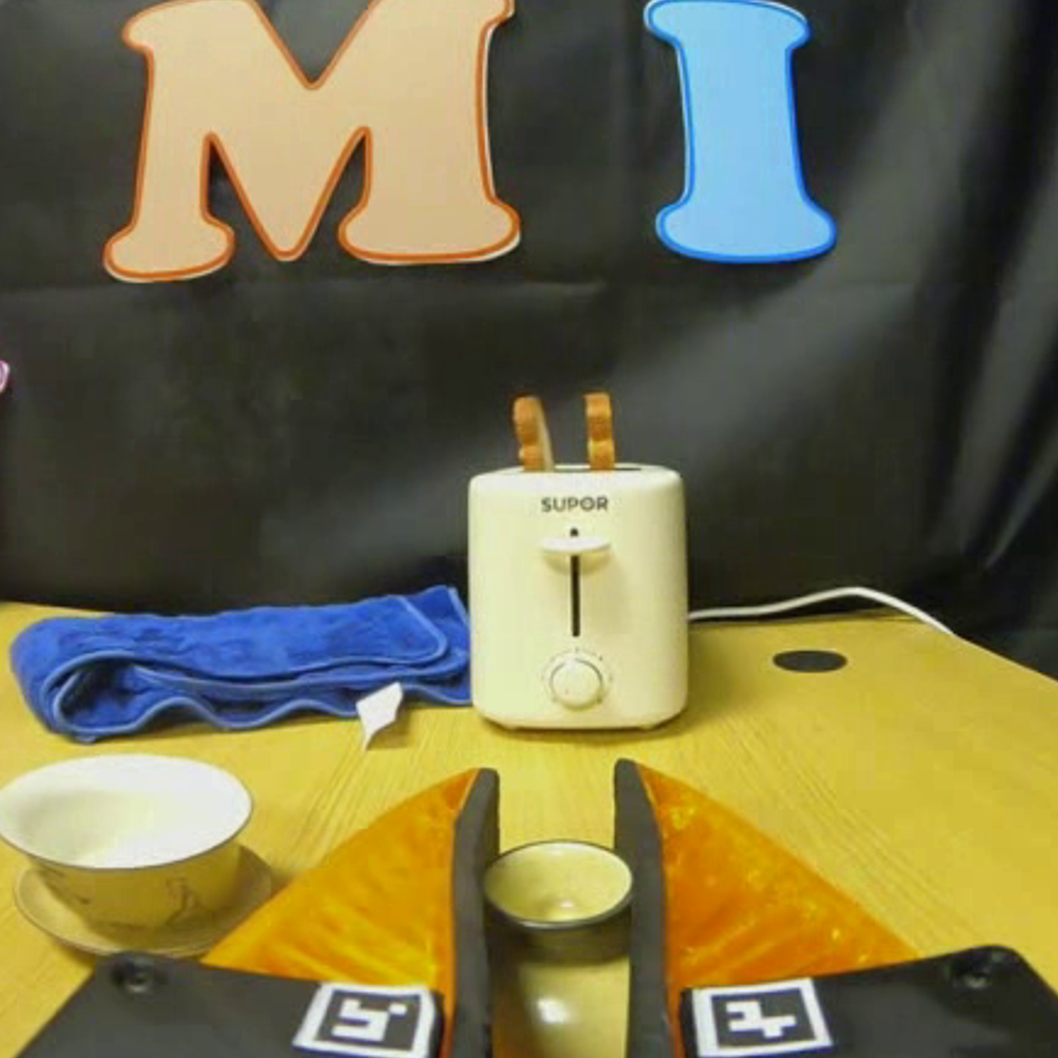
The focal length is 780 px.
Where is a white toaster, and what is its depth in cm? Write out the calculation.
Location: (578, 605)
Opposite edges: (469, 596), (686, 596)
Apparent size = 686 - 469 = 217 px
Real size ≈ 14.1 cm
Distance = focal length × real size / apparent size = 780 × 14.1 / 217 = 50.7 cm
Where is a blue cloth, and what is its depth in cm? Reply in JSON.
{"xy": [242, 666], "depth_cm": 52.1}
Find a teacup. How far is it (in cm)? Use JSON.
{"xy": [125, 825], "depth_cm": 23.2}
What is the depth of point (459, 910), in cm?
9.3
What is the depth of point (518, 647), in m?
0.490
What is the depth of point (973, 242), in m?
0.745
